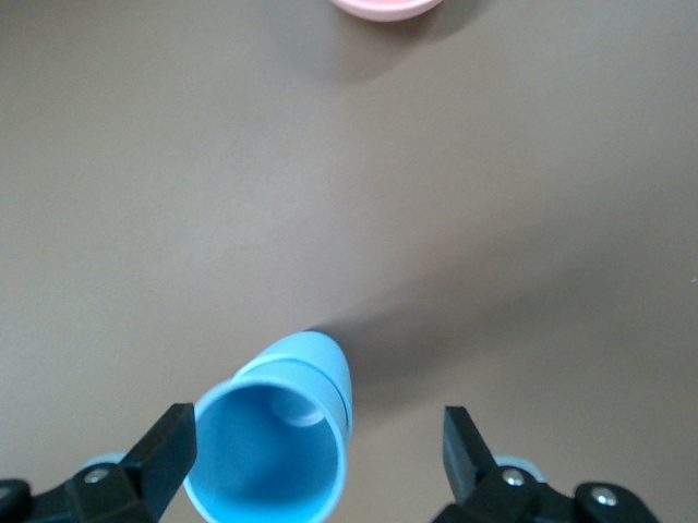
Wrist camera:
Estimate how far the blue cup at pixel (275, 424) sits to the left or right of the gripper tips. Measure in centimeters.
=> left by 4.2 cm
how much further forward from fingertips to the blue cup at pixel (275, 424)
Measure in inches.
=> 5.0 in
